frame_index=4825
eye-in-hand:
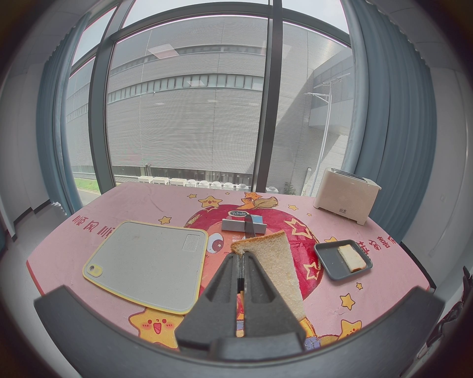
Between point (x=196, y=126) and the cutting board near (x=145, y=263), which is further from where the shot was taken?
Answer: point (x=196, y=126)
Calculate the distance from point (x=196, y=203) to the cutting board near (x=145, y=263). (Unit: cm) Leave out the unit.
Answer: 25.8
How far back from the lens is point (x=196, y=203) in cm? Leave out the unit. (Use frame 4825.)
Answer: 43.3
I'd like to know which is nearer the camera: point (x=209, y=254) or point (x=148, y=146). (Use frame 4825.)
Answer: point (x=209, y=254)
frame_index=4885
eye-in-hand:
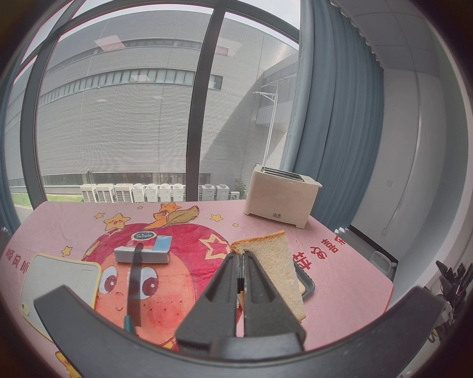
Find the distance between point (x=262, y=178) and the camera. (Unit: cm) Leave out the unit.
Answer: 39.3
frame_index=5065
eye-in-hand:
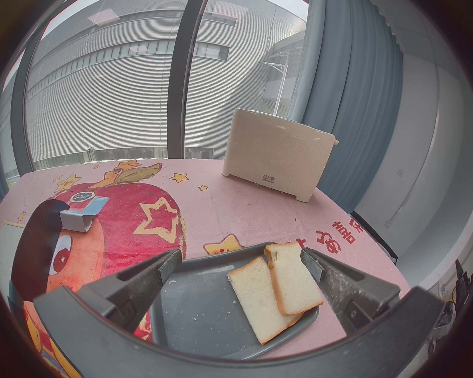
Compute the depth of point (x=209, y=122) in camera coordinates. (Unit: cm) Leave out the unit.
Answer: 61.4
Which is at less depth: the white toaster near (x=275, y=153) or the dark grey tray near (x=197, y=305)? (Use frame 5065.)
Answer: dark grey tray
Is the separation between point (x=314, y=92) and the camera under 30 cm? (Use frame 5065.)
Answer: no
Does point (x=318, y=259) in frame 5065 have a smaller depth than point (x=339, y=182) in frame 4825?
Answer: yes
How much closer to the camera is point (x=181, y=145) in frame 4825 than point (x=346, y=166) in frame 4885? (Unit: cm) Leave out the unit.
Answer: 19.6
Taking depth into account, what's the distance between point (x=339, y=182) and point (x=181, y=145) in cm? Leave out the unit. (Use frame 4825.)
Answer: 92.0
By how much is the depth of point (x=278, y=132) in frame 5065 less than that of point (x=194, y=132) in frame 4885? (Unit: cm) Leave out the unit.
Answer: 37.8
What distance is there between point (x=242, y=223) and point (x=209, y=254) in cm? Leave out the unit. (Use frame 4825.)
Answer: 11.1
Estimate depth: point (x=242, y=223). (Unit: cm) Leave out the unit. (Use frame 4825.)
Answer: 32.0
